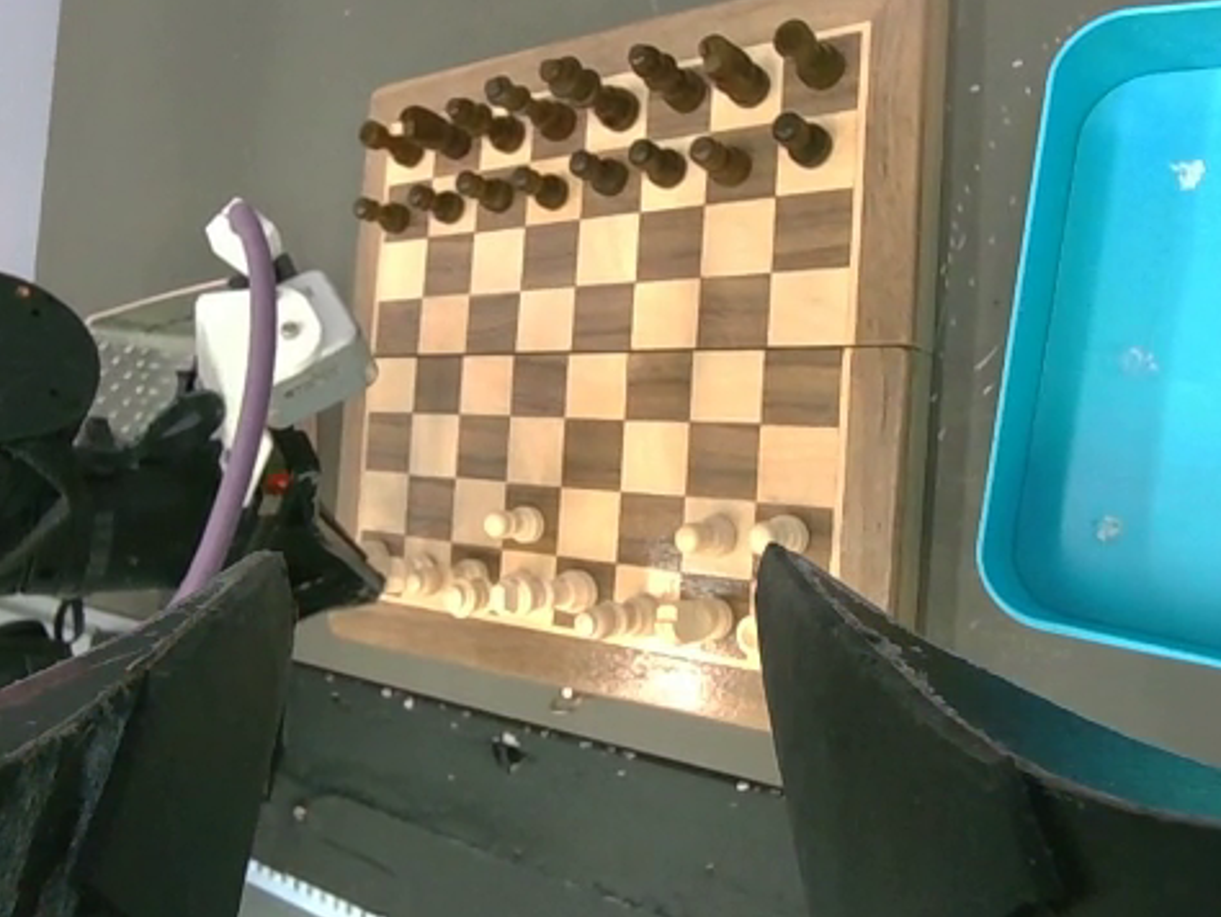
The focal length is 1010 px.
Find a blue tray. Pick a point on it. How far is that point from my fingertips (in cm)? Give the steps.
Where the fingertips would meet: pixel (525, 573), depth ≈ 14.9 cm
Blue tray: pixel (1183, 446), depth ≈ 32.0 cm
Ahead = object depth - fingertip depth = 32.0 - 14.9 = 17.1 cm
Right of the fingertips ≈ 20.6 cm
Down from the fingertips ≈ -1.7 cm
Total distance = √(ahead² + right² + down²) = √(17.1² + 20.6² + (-1.7)²) = 26.8 cm
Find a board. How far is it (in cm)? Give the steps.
Position in the image: (629, 364)
Opposite edges: (625, 599), (659, 18)
Size in pixels = √((659 - 625)² + (599 - 18)²) = 582 px
True size ≈ 24.5 cm
Distance = focal length · true size / size in pixels = 1010 · 24.5 / 582 = 42.5 cm
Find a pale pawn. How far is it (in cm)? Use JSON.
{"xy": [519, 524], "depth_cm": 43.8}
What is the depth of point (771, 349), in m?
0.385
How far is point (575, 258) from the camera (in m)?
0.442
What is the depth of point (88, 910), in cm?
8.1
